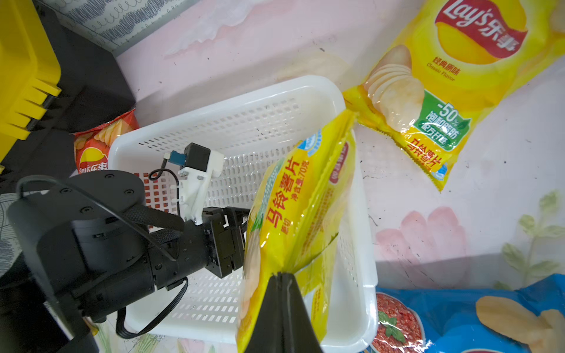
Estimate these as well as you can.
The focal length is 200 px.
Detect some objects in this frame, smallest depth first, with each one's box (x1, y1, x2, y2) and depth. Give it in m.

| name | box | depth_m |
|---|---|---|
| white plastic basket | [108, 76, 378, 353] | 0.287 |
| red chip bag | [73, 109, 139, 174] | 0.346 |

